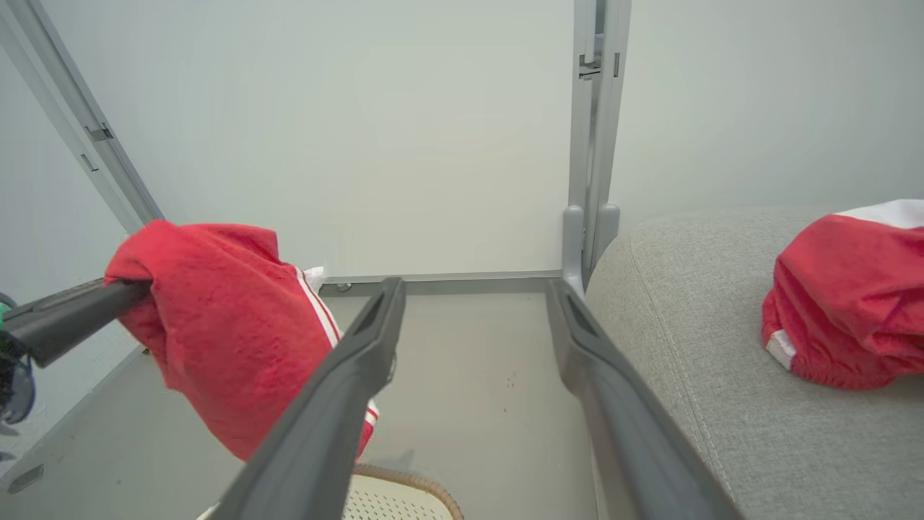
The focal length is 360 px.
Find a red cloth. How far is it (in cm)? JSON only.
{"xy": [845, 298], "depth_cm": 17.9}
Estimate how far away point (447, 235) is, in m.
0.789
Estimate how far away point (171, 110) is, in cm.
69.9
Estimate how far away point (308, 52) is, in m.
0.613
